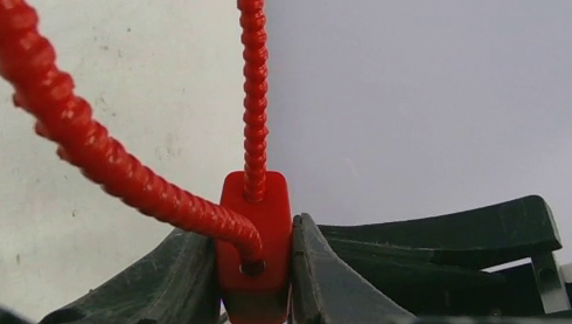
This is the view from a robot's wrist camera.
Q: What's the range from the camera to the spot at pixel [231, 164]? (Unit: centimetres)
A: roughly 67.7 centimetres
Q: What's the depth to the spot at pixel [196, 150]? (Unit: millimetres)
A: roughly 595 millimetres
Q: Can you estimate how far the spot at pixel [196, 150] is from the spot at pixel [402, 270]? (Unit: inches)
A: roughly 16.8 inches
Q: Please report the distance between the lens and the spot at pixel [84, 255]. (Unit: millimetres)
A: roughly 419 millimetres
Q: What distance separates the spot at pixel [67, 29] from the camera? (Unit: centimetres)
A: roughly 40.6 centimetres
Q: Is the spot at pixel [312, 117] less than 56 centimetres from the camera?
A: no
